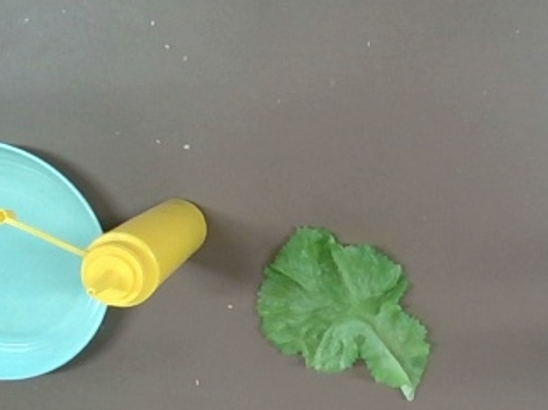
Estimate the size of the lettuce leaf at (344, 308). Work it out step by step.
True size ≈ 14.7 cm
Edge pixels: (263, 278), (429, 340)
Size in the image = √((429 − 263)² + (340 − 278)²) = 177 px
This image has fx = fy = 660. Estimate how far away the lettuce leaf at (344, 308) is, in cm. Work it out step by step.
Depth = focal length × true size / size in the image = 660 × 14.7 / 177 = 54.8 cm
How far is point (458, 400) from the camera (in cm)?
57.1
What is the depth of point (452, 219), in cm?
53.3
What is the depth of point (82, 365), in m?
0.567
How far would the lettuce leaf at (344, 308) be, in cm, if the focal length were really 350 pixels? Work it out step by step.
Depth = focal length × true size / size in the image = 350 × 14.7 / 177 = 29.1 cm
